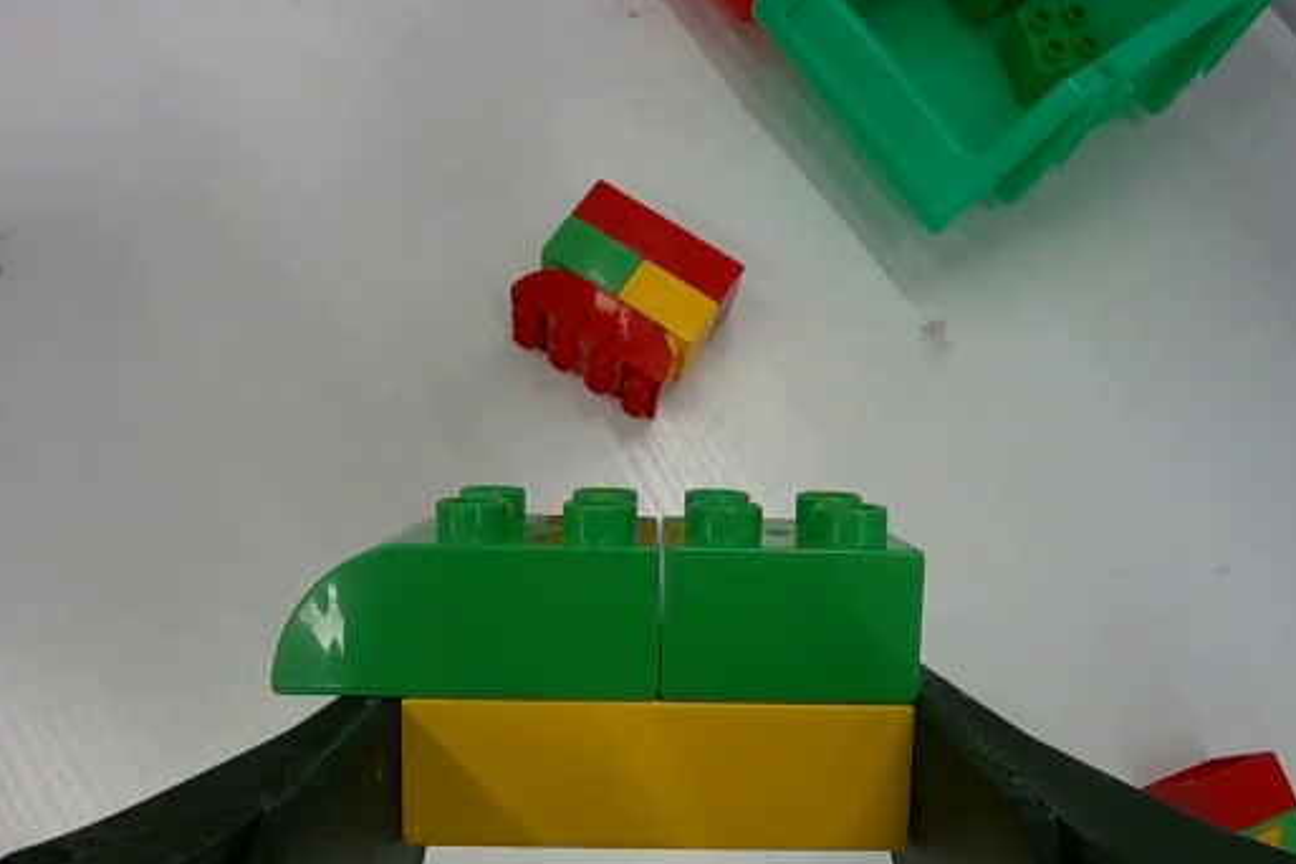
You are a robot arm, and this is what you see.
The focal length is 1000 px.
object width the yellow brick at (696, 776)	1.8 cm
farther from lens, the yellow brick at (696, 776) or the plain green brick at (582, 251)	the plain green brick
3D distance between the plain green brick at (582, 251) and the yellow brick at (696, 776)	26.6 cm
